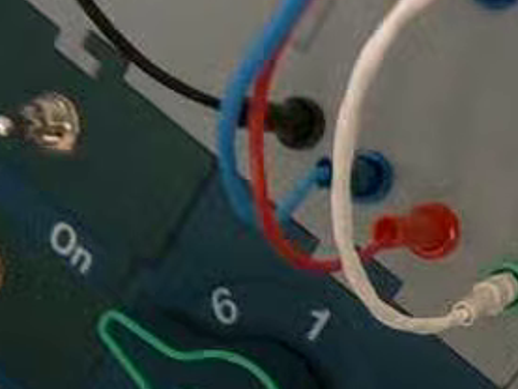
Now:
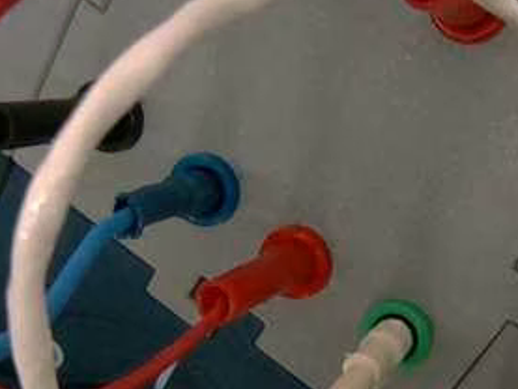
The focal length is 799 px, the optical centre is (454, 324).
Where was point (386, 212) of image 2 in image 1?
[502, 191]
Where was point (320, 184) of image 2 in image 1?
[454, 171]
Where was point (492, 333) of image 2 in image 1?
out of view
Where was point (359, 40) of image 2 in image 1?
[490, 66]
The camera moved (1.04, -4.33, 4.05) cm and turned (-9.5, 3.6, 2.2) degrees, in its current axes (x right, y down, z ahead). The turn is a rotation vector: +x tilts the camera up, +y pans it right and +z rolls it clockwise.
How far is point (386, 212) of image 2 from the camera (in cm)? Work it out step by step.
In image 1: (502, 191)
Lens distortion: small
Corrected for the turn = (502, 191) rotated by (9.5, -3.6, -2.2) degrees = (445, 49)
Disparity in y = 49 - 212 = -163 px
Pixels from centre = 49 - 324 = -275 px
Depth = (focal length * move down - pixels from centre * move ahead) / disparity = (799 * (-4.33) - (-275) * 4.05) / (-163) = (-3459.67 - (-1113.75)) / (-163) = -2345.92 / (-163) = 14.4 cm
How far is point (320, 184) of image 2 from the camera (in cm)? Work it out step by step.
In image 1: (454, 171)
Lens distortion: small
Corrected for the turn = (454, 171) rotated by (9.5, -3.6, -2.2) degrees = (394, 28)
Disparity in y = 28 - 184 = -156 px
Pixels from centre = 28 - 324 = -296 px
Depth = (focal length * move down - pixels from centre * move ahead) / disparity = (799 * (-4.33) - (-296) * 4.05) / (-156) = (-3459.67 - (-1198.8)) / (-156) = -2260.87 / (-156) = 14.5 cm
